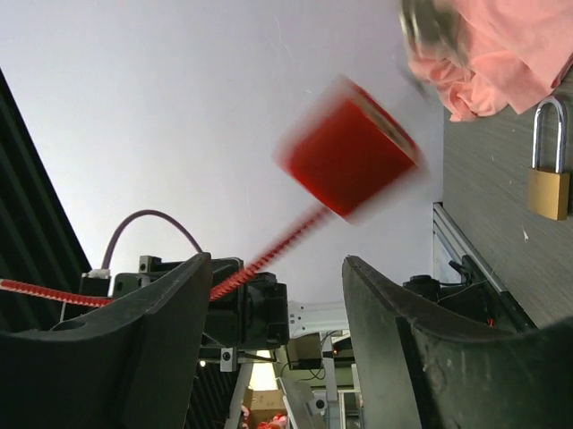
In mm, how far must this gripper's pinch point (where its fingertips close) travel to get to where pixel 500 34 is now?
355

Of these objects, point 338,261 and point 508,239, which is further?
point 338,261

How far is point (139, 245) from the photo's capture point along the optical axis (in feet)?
3.095

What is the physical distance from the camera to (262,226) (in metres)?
0.881

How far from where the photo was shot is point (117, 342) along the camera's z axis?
0.064m

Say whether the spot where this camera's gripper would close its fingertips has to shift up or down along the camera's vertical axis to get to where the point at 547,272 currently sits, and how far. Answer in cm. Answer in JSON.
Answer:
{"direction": "down", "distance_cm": 4.1}

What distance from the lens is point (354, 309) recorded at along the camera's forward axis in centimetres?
12.3

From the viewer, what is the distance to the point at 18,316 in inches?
73.55

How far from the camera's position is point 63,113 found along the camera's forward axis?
81.4 centimetres

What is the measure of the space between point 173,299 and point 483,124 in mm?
537

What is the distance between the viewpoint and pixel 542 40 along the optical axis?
1.022ft

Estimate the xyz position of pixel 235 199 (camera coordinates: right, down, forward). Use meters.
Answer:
(-0.112, -0.046, 0.859)

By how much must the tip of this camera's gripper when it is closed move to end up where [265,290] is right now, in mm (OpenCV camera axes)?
(-16, 60, 236)

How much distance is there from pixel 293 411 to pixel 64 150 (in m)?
0.825

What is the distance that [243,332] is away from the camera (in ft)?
0.800

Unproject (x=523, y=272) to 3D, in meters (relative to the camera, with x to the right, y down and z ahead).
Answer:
(0.301, 0.067, 0.434)

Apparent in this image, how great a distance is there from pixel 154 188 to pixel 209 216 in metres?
0.153

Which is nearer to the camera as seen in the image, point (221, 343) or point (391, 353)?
point (391, 353)

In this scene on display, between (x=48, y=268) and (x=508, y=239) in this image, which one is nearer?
(x=508, y=239)

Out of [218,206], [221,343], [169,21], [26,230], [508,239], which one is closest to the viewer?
[221,343]

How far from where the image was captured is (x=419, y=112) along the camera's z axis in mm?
731

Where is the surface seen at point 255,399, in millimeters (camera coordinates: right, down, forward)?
(-324, 2244, 4338)

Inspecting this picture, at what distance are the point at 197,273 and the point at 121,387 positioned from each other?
0.187 ft

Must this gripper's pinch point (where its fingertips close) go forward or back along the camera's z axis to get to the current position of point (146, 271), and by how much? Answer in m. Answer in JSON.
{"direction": "forward", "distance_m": 0.127}

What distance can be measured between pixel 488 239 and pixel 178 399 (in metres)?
0.550

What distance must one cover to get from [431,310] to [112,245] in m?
0.991

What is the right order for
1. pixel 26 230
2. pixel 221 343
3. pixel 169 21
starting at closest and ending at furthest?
pixel 221 343 < pixel 169 21 < pixel 26 230
